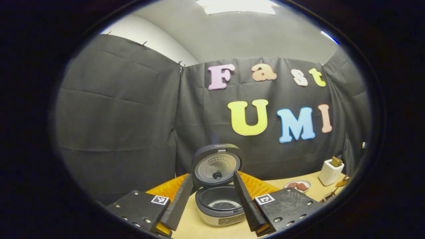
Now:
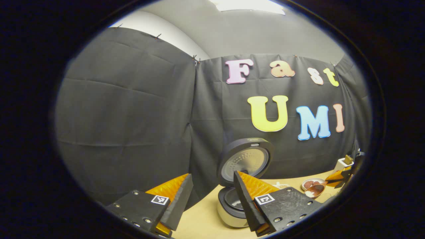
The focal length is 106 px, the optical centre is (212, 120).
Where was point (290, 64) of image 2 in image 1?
[273, 67]
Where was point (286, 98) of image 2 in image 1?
[266, 102]
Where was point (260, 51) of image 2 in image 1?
[244, 55]
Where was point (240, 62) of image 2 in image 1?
[222, 67]
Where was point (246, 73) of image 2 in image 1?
[227, 78]
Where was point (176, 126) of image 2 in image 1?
[161, 132]
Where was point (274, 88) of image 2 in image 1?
[254, 92]
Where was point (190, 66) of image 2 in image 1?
[174, 72]
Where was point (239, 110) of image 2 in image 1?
[220, 115]
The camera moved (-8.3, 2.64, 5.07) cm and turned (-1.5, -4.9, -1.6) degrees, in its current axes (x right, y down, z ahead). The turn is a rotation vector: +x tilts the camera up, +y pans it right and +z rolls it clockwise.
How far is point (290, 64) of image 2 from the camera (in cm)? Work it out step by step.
Same point in image 1: (273, 67)
Lens distortion: too large to triangulate
Depth ~ 73.5 cm
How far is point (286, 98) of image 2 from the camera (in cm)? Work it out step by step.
Same point in image 1: (266, 102)
Lens distortion: too large to triangulate
Depth ~ 71.8 cm
